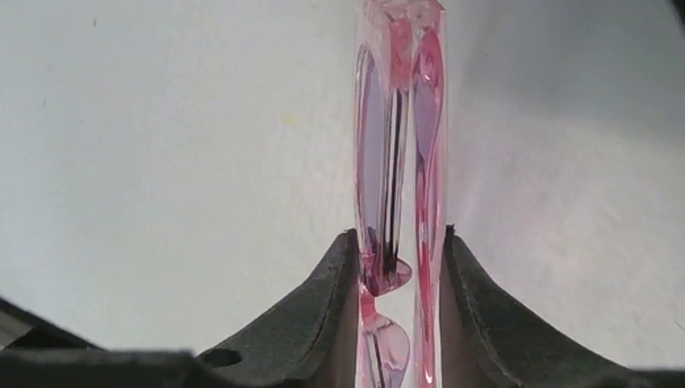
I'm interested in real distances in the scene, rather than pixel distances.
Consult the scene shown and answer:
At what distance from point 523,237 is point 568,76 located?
0.192ft

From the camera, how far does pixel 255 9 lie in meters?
0.203

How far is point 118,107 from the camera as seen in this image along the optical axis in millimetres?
247

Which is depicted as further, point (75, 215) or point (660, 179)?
point (75, 215)

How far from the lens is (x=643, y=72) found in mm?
158

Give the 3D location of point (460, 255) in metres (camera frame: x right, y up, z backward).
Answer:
(0.026, -0.014, -0.124)

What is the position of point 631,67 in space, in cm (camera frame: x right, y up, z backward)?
(8.6, 3.7, -15.9)

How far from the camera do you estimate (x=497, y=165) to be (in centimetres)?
18.8

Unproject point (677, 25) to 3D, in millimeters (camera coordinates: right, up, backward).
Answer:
(95, 48, -149)

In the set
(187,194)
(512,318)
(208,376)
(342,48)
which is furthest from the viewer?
(187,194)

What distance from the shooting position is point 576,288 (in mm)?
194

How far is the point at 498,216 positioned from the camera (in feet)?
0.641

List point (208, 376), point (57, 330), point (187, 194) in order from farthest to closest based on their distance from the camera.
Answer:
point (57, 330) > point (187, 194) > point (208, 376)

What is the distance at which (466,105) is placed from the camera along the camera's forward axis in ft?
0.606

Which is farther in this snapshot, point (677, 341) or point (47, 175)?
point (47, 175)

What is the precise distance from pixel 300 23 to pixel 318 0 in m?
0.011

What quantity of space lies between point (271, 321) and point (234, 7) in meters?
0.146

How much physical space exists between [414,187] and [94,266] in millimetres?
210

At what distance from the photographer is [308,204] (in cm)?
22.7

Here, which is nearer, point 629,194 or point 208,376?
point 208,376

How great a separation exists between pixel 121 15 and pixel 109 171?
0.072 metres

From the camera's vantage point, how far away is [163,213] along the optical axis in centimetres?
26.1
